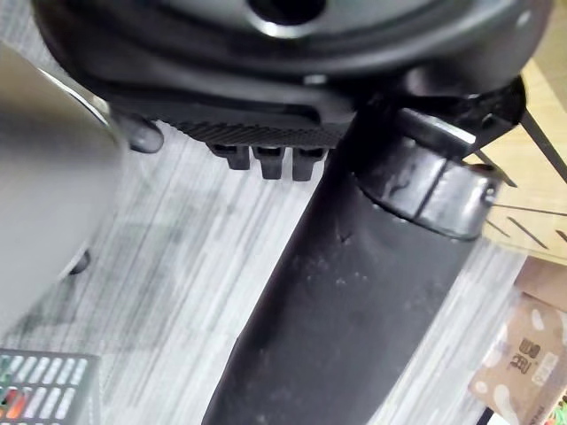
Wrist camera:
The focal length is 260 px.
distance camera to pixel (436, 336) ... 120.6cm.
pixel (444, 337) camera depth ... 123.6cm.
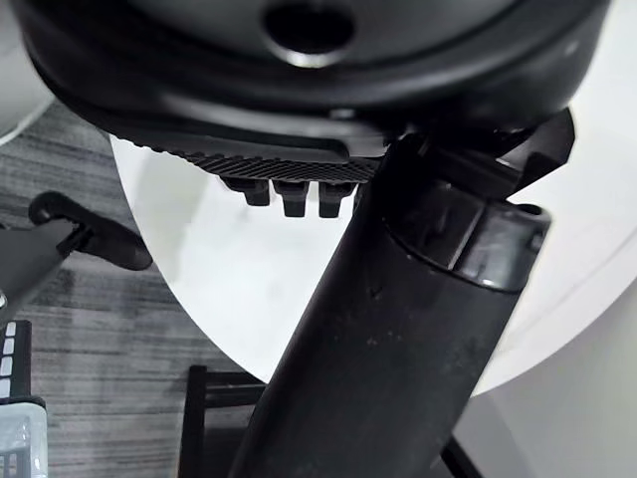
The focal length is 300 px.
distance camera to pixel (170, 152) ... 6.4cm.
pixel (430, 40) camera depth ... 3.8cm.
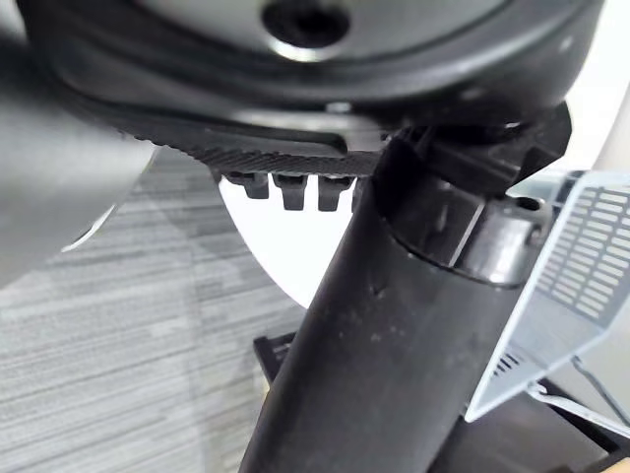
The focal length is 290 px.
distance camera to pixel (110, 180) ... 14.5cm.
pixel (478, 363) camera depth ... 6.2cm.
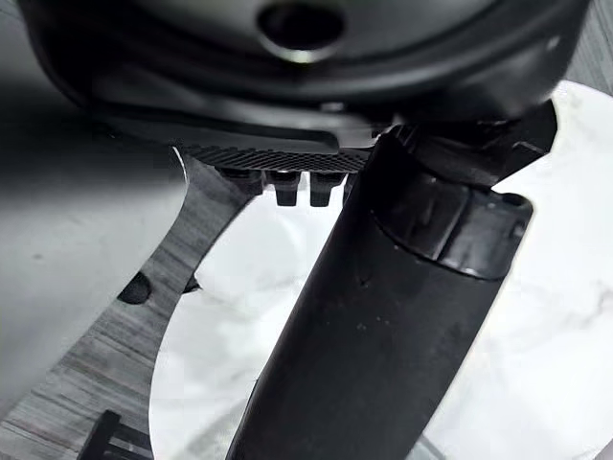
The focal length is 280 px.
distance camera to pixel (345, 263) ... 6.5cm.
pixel (190, 432) camera depth ... 26.5cm.
